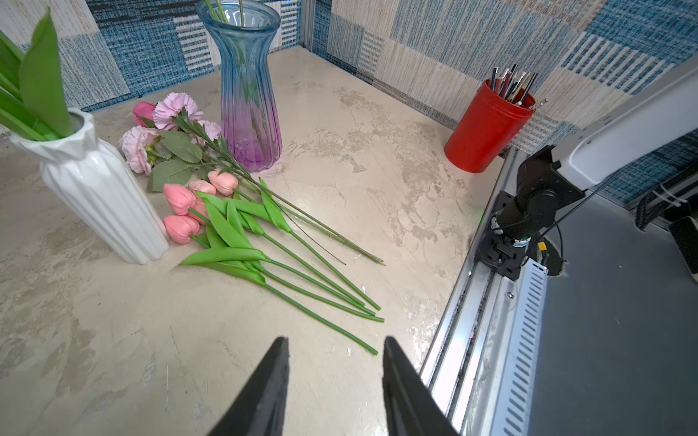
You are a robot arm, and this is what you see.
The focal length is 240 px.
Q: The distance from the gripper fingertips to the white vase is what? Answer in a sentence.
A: The Euclidean distance from the gripper fingertips to the white vase is 262 mm.
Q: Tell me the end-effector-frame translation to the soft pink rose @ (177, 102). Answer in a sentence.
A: Along the gripper's own axes, the soft pink rose @ (177, 102) is offset from the fingertips by 249 mm to the left, 58 mm up and 351 mm forward.
